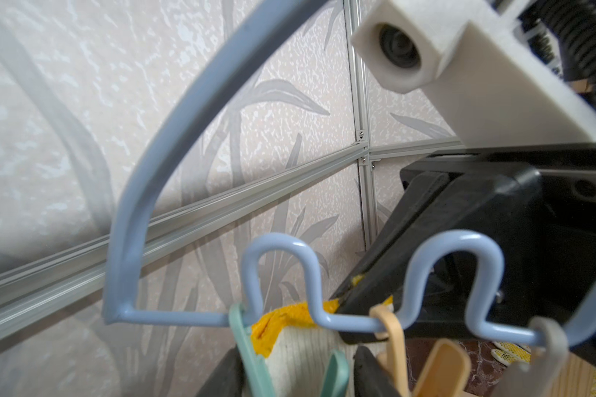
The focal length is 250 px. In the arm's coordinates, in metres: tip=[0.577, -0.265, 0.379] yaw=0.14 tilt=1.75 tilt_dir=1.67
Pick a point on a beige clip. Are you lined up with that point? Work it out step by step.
Beige clip: pixel (393, 360)
Going straight down, the gripper lands at: (300, 369)
Offset right in the picture: about 0.033 m
Offset up in the picture: about -0.013 m (measured in the arm's xy plane; from this camera angle, the point appears above the landing spot)
Picture right, in the arm's axes = (cos(yaw), sin(yaw)) = (cos(0.14), sin(0.14)) = (0.990, 0.140)
Picture up, in the arm's axes = (-sin(yaw), cos(yaw)) = (-0.140, 0.990)
Move = offset right * picture right + offset up * picture up = 0.033 * (0.990, 0.140) + (-0.013) * (-0.140, 0.990) = (0.034, -0.008) m
Target = tip + move = (0.577, -0.265) + (0.034, -0.008) = (0.611, -0.273) m
Distance to move = sqrt(0.034^2 + (-0.008)^2) = 0.035 m
Lined up (within 0.02 m)? 0.035 >= 0.02, so no
